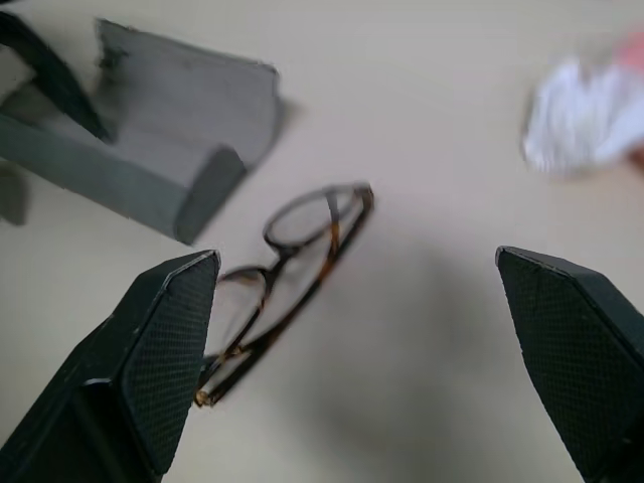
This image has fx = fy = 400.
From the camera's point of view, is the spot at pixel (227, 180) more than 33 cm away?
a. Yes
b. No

b.

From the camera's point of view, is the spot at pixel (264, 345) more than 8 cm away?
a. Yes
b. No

a.

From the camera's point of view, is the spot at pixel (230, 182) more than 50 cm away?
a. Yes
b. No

b.

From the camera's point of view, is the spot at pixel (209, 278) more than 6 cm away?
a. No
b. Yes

b.

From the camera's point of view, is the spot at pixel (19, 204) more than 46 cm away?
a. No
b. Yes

a.

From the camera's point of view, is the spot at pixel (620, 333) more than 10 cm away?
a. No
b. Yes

a.

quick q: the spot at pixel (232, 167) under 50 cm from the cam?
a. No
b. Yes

b.

